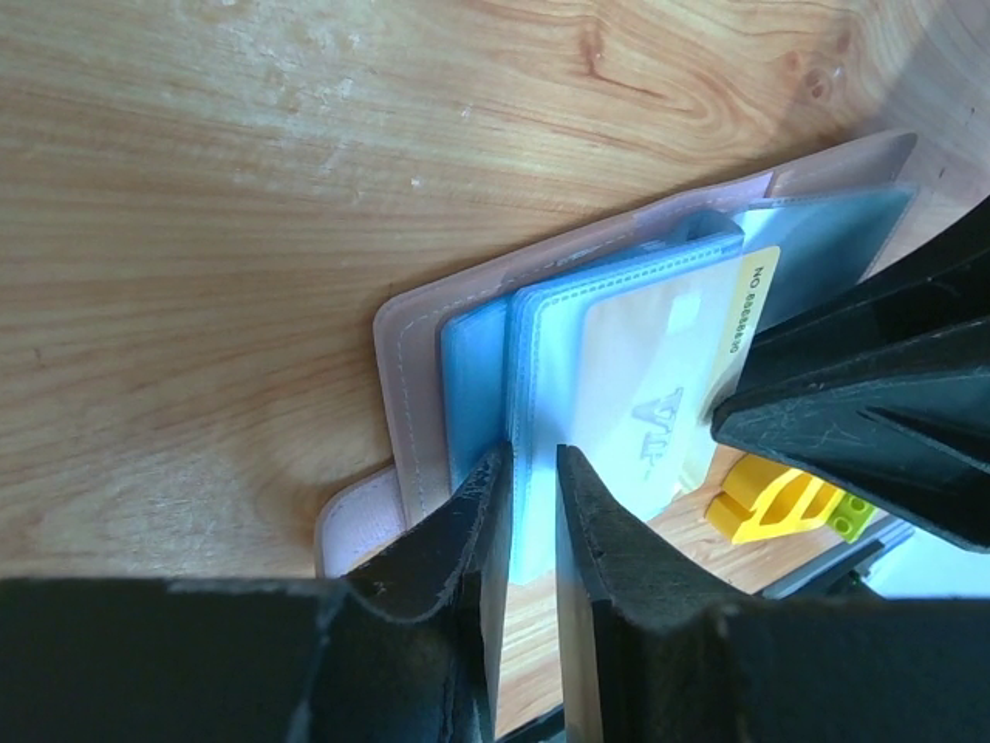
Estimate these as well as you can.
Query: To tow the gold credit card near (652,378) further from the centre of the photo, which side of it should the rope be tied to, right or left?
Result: right
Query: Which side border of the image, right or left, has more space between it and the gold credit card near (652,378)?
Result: left
